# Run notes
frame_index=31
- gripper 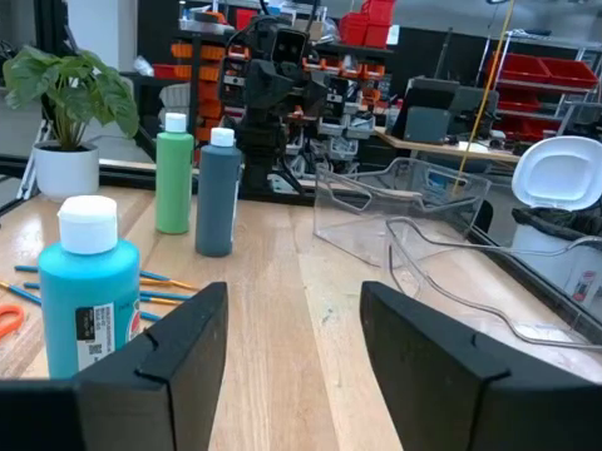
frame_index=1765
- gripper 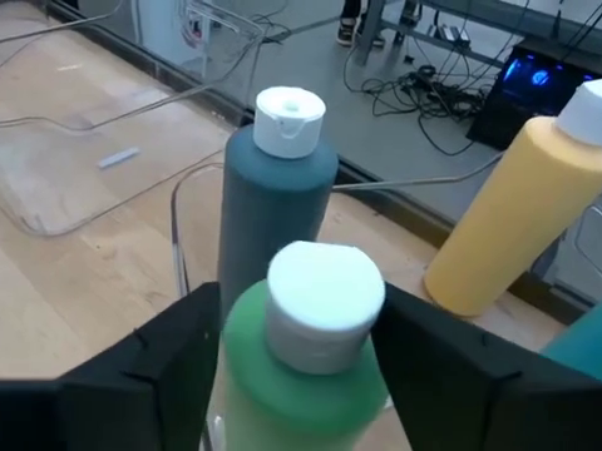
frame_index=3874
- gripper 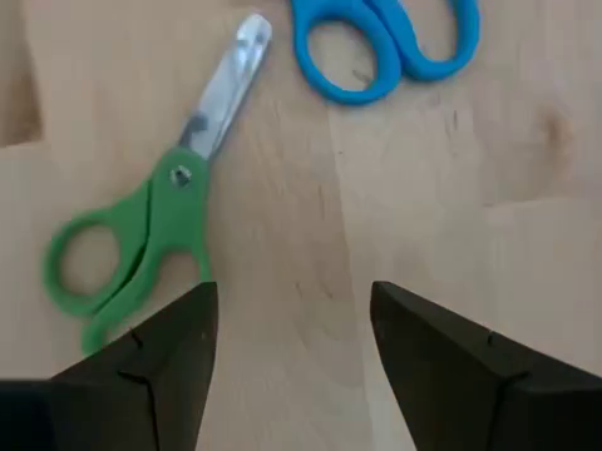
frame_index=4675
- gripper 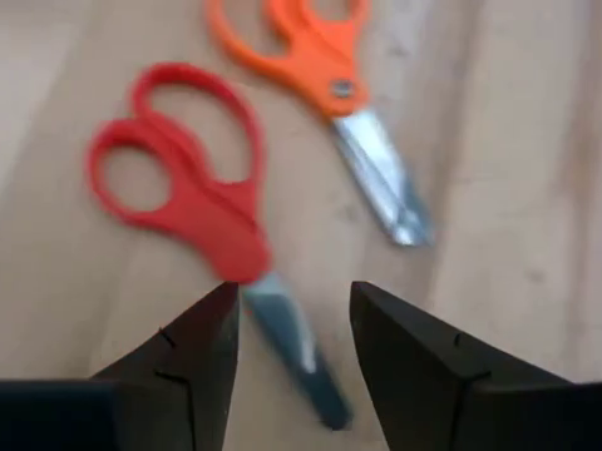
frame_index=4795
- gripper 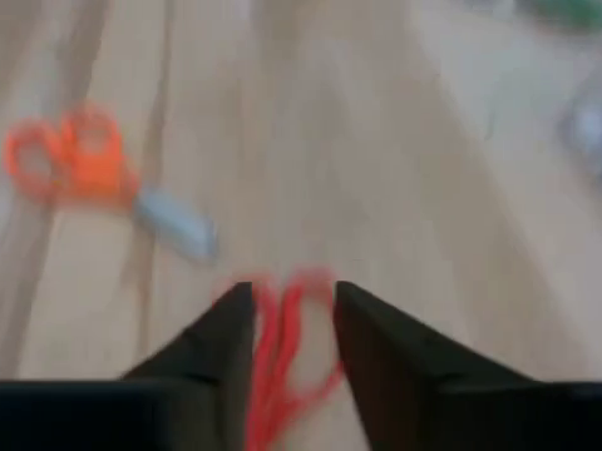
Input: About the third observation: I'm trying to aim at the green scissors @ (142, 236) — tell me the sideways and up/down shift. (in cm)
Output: Left: 4.7 cm, up: 0.7 cm
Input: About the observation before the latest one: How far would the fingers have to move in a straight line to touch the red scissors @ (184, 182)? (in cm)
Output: 4.8 cm
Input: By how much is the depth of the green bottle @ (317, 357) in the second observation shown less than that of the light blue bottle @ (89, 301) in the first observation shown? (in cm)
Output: 10.6 cm
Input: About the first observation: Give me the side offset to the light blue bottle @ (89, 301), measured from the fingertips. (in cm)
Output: Left: 9.0 cm
